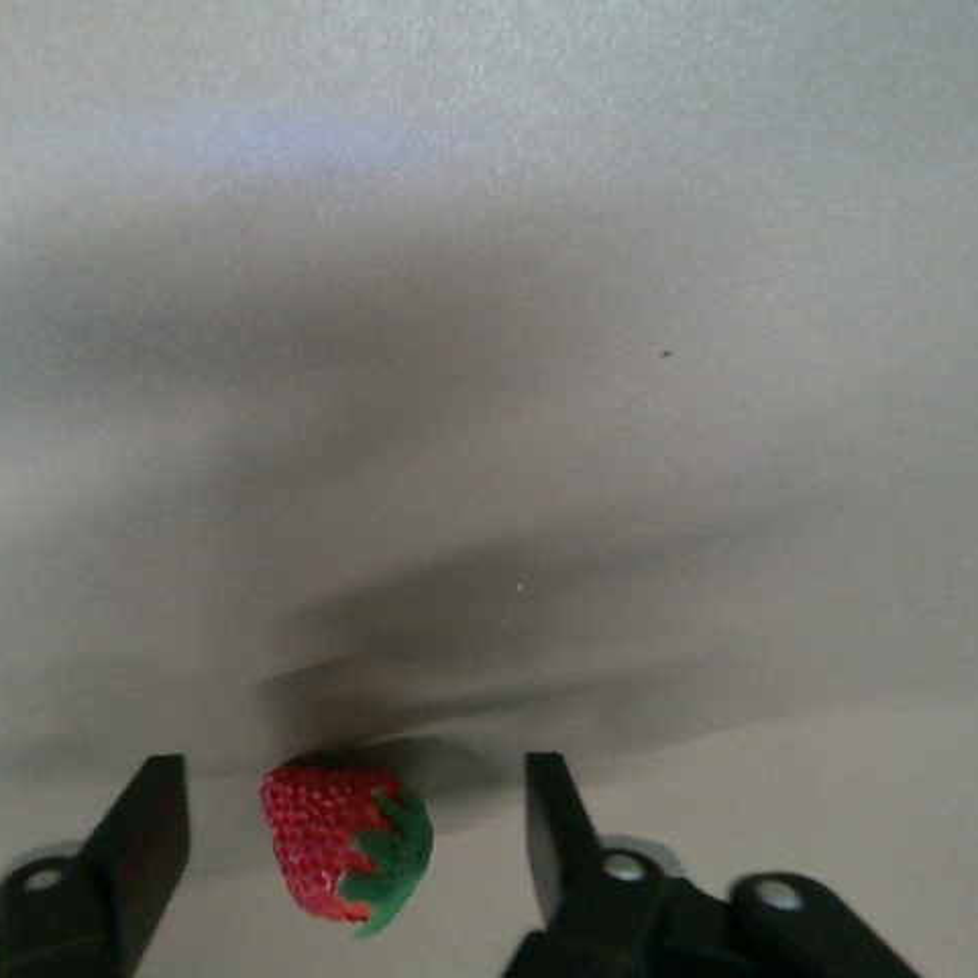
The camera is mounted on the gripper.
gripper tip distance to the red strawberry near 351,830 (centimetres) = 1.0
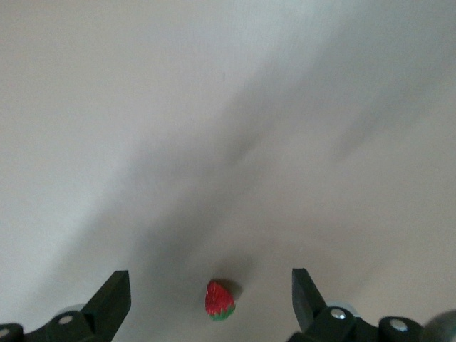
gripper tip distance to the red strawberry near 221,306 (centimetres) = 14.4
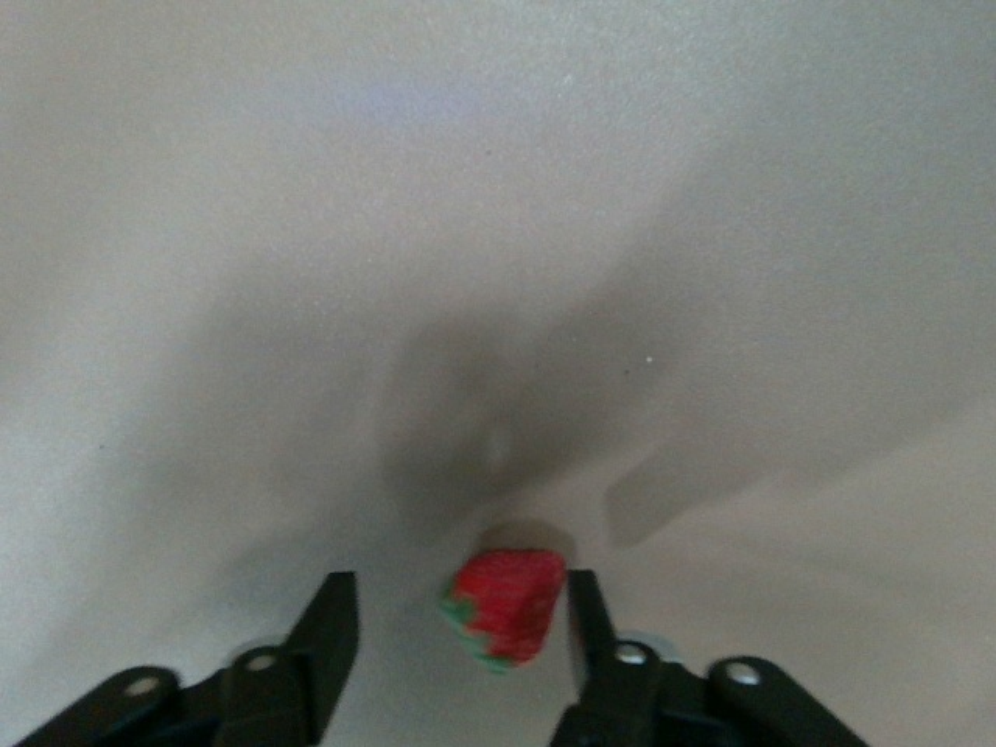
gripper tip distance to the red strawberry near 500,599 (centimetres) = 1.0
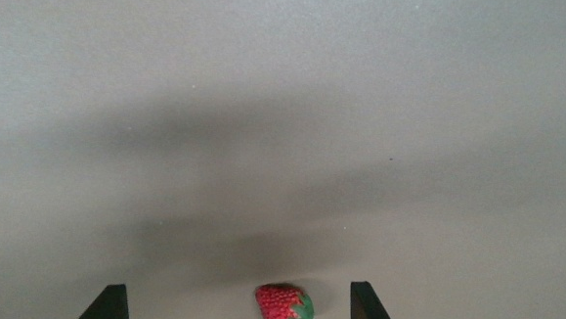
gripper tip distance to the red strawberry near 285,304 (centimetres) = 8.2
